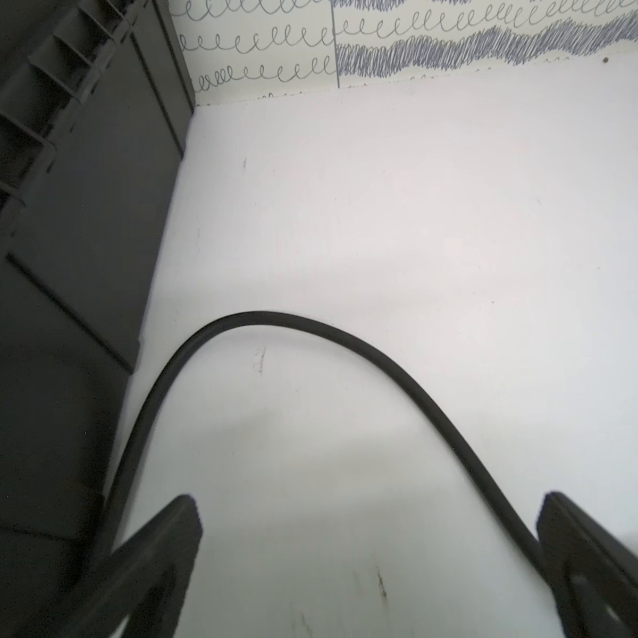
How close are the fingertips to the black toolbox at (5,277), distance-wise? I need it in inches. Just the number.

5.0

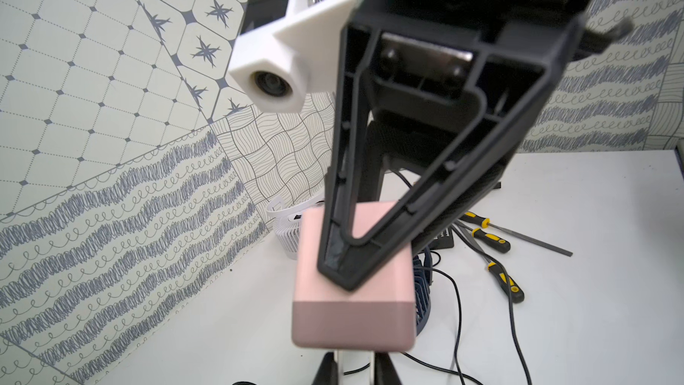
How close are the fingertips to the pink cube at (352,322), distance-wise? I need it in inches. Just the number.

1.2

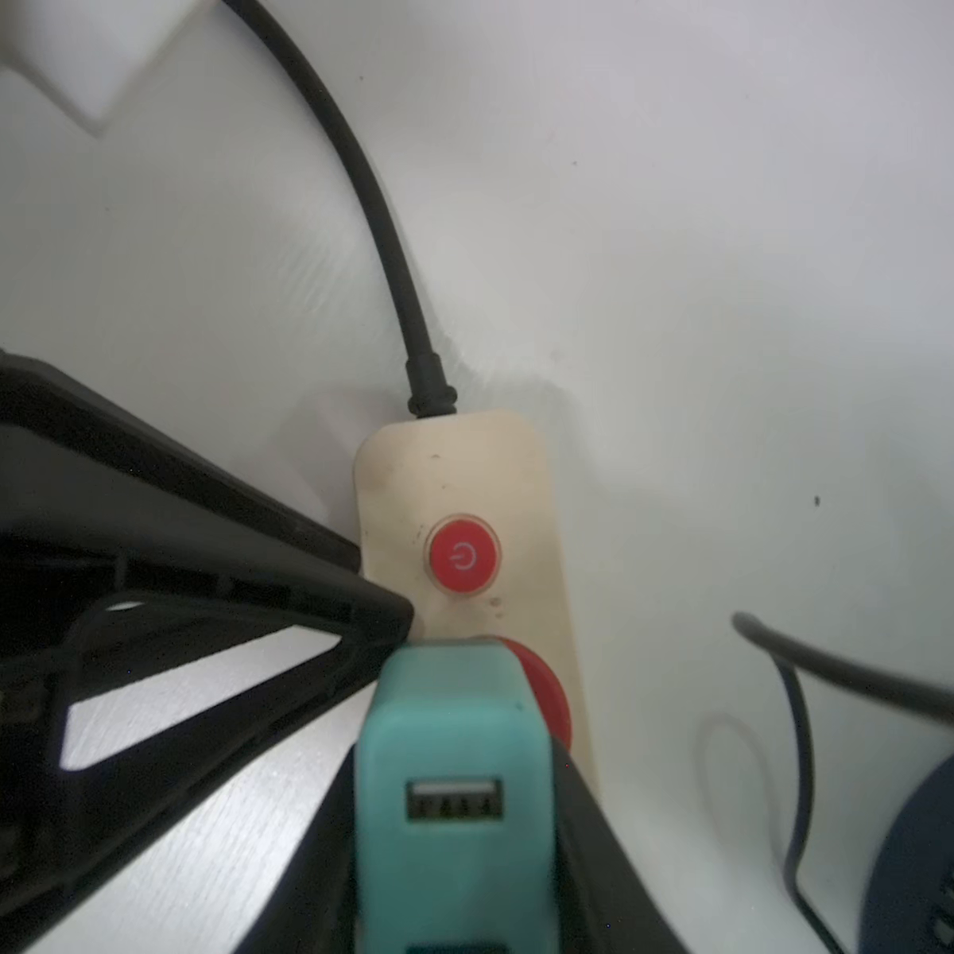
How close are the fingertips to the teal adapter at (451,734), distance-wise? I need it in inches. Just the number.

1.1

